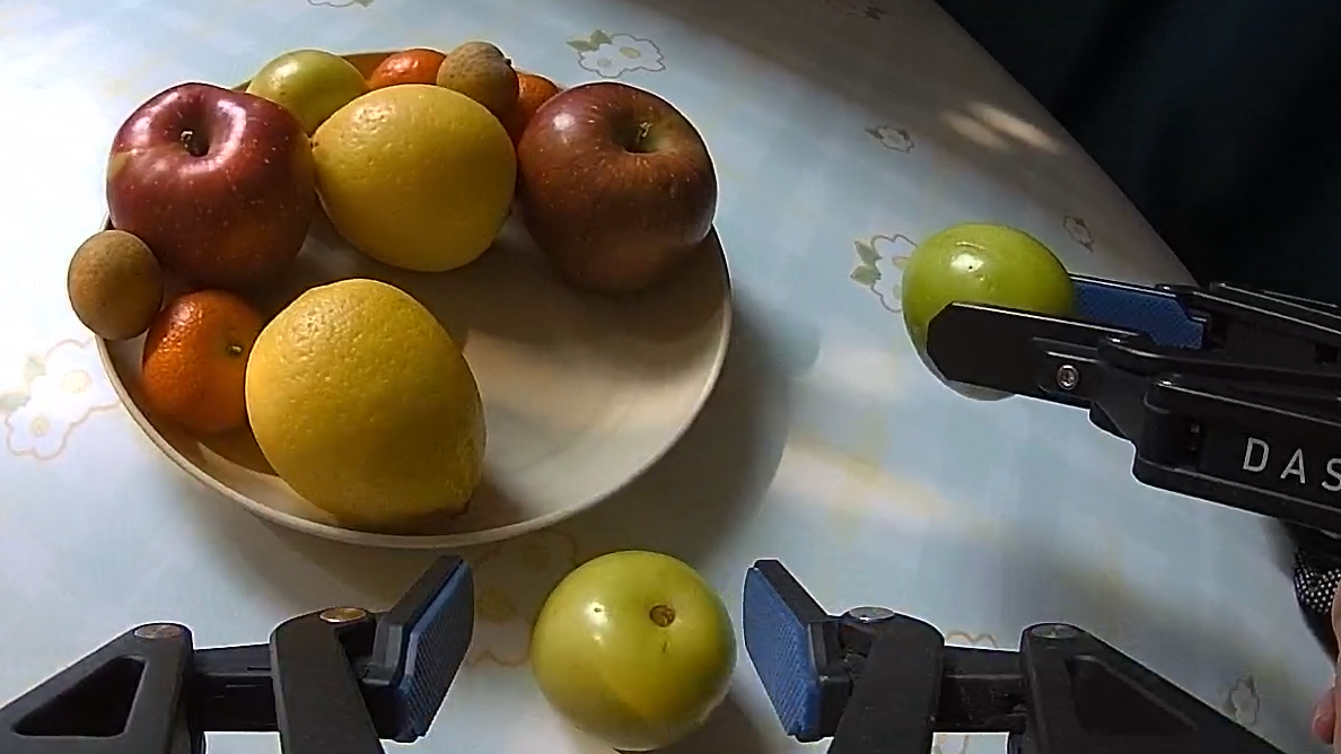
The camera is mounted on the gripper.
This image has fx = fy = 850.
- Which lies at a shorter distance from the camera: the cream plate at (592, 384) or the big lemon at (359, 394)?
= big lemon
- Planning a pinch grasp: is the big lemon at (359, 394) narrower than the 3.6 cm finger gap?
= no
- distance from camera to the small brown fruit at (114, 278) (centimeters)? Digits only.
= 19.1
